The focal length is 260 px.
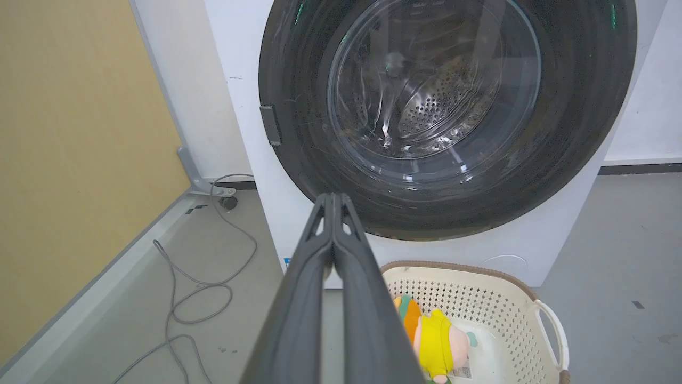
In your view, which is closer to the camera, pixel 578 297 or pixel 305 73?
pixel 305 73

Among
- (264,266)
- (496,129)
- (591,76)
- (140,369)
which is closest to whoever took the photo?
(591,76)

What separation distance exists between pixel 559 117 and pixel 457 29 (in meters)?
0.188

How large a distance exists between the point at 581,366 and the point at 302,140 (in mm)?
684

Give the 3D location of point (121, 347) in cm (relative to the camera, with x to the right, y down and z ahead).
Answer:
(-53.4, 40.1, 61.4)

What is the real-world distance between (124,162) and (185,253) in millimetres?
347

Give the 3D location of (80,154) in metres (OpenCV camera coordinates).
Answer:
(-0.688, -0.081, 0.668)

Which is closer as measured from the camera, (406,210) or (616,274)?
(406,210)

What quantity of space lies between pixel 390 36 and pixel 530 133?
9.89 inches

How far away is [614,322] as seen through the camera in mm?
533

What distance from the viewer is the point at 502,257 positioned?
21.66 inches

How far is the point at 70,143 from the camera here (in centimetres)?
63.9

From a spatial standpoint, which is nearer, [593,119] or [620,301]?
[593,119]

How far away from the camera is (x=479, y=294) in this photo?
53.2cm

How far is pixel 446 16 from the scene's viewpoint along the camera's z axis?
0.352 metres

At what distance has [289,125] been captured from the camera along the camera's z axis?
40.2cm

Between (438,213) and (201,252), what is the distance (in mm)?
786

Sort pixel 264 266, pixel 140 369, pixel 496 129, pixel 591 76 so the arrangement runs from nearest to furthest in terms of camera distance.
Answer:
1. pixel 591 76
2. pixel 496 129
3. pixel 140 369
4. pixel 264 266

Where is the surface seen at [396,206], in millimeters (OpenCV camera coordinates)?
(101, 38, 462)

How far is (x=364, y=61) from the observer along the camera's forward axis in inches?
15.73

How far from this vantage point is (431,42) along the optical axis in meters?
0.381

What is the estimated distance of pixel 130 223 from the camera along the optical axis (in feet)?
2.705

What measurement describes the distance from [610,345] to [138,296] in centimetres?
117.2
